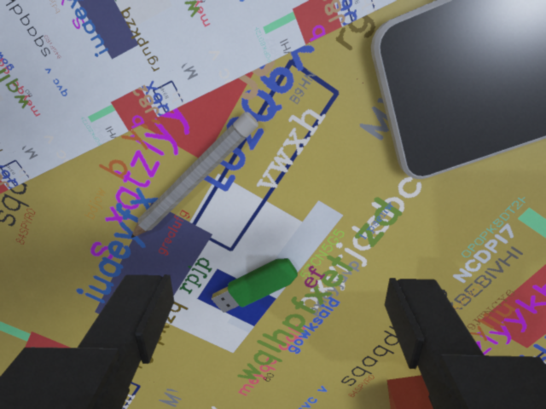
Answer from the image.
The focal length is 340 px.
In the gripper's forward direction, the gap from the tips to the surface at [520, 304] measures 61 mm.
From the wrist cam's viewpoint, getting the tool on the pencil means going up.
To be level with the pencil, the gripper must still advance 55 mm.
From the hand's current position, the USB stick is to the left.
